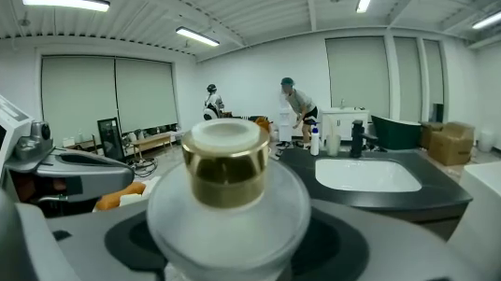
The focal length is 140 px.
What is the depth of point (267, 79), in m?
3.298
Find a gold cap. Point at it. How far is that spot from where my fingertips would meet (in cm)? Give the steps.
Where the fingertips would meet: pixel (223, 193), depth ≈ 10.7 cm
Gold cap: pixel (229, 164), depth ≈ 6.1 cm
Ahead = object depth - fingertip depth = 6.1 - 10.7 = -4.6 cm
Right of the fingertips ≈ 0.6 cm
Down from the fingertips ≈ -3.6 cm
Total distance = √(ahead² + right² + down²) = √((-4.6)² + 0.6² + (-3.6)²) = 5.9 cm
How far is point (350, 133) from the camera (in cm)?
223.3
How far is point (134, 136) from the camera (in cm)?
281.0
